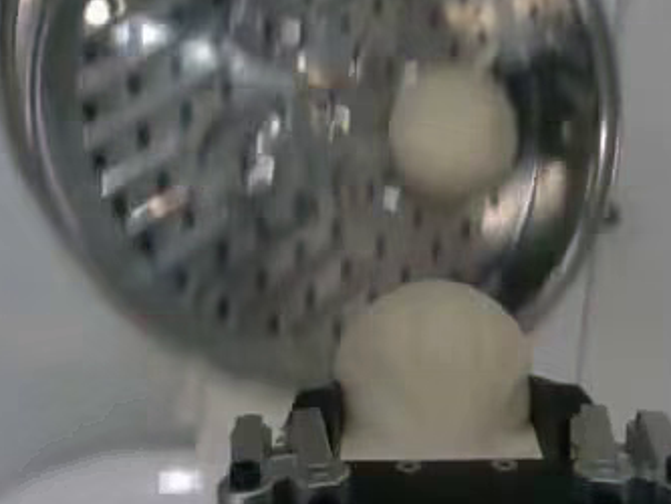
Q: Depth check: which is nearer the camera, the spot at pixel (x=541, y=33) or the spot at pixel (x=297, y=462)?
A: spot at pixel (x=297, y=462)
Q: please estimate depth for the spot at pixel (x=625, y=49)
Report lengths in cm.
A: 59.8
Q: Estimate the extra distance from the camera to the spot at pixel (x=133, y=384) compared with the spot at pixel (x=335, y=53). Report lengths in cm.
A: 9.9
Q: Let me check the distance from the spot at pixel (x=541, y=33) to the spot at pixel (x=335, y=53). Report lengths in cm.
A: 11.5
